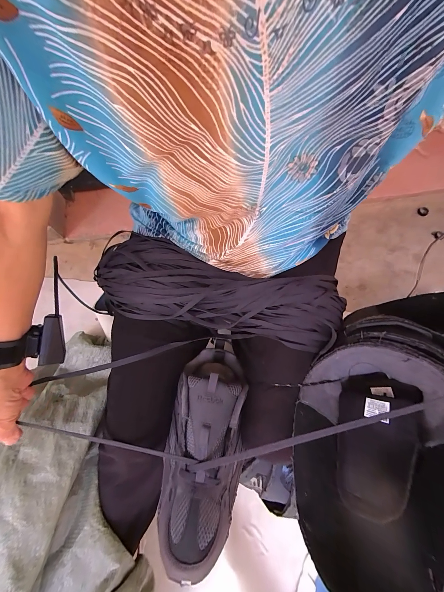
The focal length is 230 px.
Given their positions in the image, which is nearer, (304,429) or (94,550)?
(304,429)

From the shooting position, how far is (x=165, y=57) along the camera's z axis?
0.461 feet

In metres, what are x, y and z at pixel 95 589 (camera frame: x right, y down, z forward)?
(-0.200, 0.464, 0.361)

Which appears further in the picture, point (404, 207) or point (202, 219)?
point (404, 207)

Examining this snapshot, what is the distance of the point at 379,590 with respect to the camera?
0.188 m

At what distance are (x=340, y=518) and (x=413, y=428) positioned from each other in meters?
0.124

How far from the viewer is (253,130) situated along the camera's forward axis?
6.96 inches

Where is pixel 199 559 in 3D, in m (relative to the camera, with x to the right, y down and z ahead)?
(-0.024, 0.278, 0.241)

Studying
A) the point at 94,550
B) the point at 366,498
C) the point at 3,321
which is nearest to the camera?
the point at 366,498

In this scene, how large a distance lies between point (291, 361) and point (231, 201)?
0.228 metres

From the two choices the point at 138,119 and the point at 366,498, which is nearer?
the point at 138,119

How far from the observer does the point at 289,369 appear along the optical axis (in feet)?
1.050

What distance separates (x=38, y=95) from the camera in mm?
158

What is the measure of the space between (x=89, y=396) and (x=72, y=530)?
0.689 ft

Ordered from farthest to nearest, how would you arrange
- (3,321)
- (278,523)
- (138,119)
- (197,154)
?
1. (278,523)
2. (3,321)
3. (197,154)
4. (138,119)

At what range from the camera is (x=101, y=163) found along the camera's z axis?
0.705 ft

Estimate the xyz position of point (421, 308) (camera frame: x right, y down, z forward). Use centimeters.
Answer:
(37.8, 2.4, 43.3)

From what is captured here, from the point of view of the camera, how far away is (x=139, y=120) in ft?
0.564

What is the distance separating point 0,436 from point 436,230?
1284 mm

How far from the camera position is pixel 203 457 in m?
0.277

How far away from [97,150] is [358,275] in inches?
33.78

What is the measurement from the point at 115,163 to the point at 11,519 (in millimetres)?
530

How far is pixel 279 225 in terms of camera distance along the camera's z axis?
258 mm
